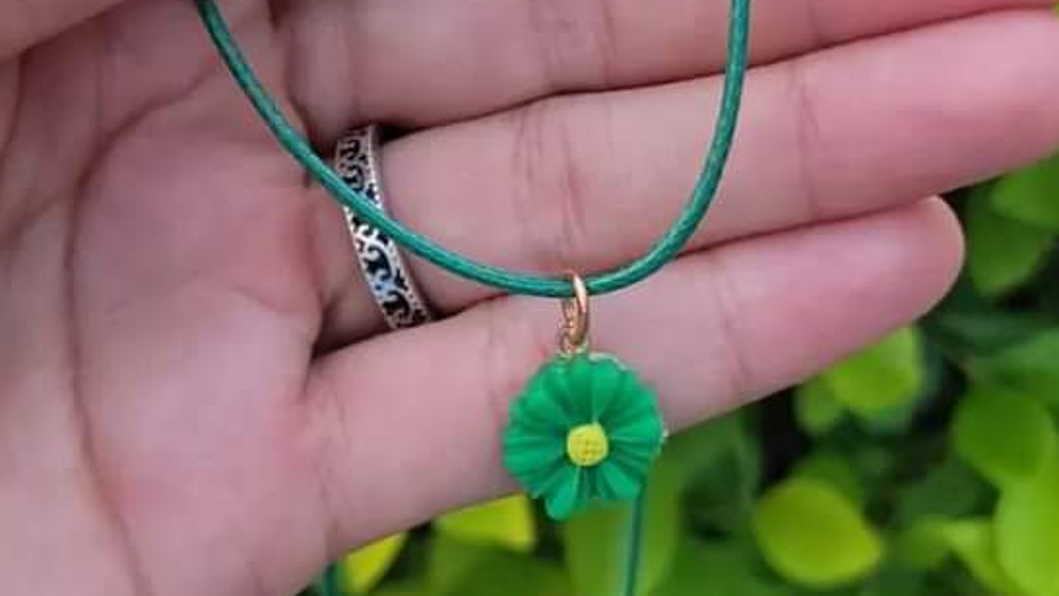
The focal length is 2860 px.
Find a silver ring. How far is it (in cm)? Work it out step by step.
Position in the image: (375, 239)
Endpoints: (348, 132), (404, 331)
Size in pixels = √((404 − 348)² + (331 − 132)²) = 207 px
Physical size ≈ 2.0 cm
Depth = focal length × physical size / size in pixels = 2860 × 2.0 / 207 = 27.6 cm
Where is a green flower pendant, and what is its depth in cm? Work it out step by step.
Position in the image: (582, 435)
Endpoints: (540, 505), (627, 365)
Size in pixels = √((627 − 540)² + (505 − 365)²) = 165 px
Physical size ≈ 1.5 cm
Depth = focal length × physical size / size in pixels = 2860 × 1.5 / 165 = 26.0 cm
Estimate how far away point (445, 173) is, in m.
0.27
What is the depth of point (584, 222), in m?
0.27
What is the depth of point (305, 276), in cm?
27.3
